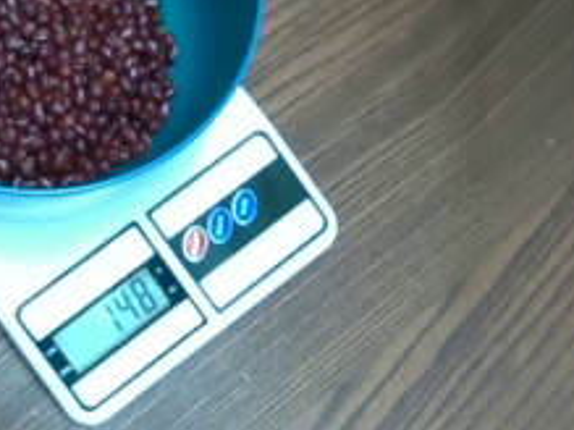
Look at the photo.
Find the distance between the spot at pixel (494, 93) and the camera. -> 46.7 centimetres
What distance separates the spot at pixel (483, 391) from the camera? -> 42.8 centimetres
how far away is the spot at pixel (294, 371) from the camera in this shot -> 40.2 centimetres
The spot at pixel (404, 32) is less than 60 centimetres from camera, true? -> yes
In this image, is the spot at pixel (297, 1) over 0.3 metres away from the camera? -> yes
